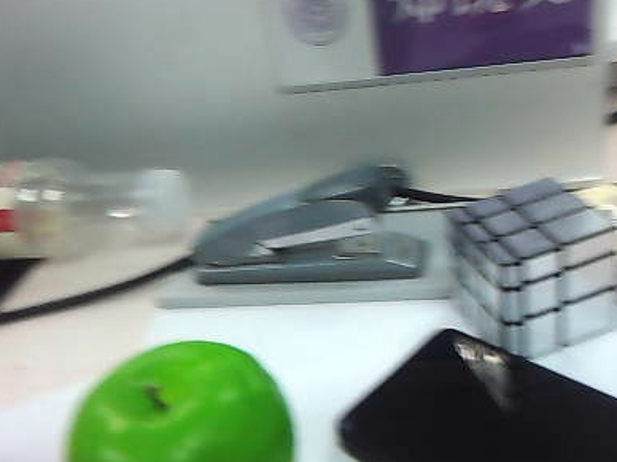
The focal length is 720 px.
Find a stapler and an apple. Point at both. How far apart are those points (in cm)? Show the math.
Stapler: at (317, 232), depth ≈ 39.6 cm
Apple: at (183, 438), depth ≈ 23.2 cm
Offset across the image ≈ 8.3 cm
Depth offset = 39.6 - 23.2 = 16.4 cm
Straight-line distance = √(offset across the image² + depth offset²) = √(8.3² + 16.4²) = 18.4 cm
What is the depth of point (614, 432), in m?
0.276
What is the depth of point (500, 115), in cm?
42.9
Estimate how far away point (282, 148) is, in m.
0.466
